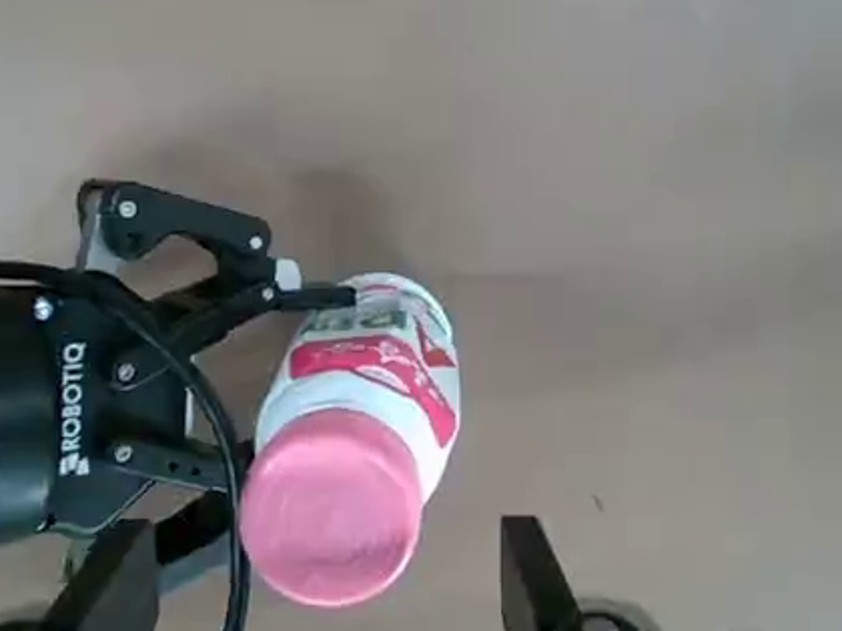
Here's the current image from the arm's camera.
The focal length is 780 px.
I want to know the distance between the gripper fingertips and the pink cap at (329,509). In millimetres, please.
12 mm

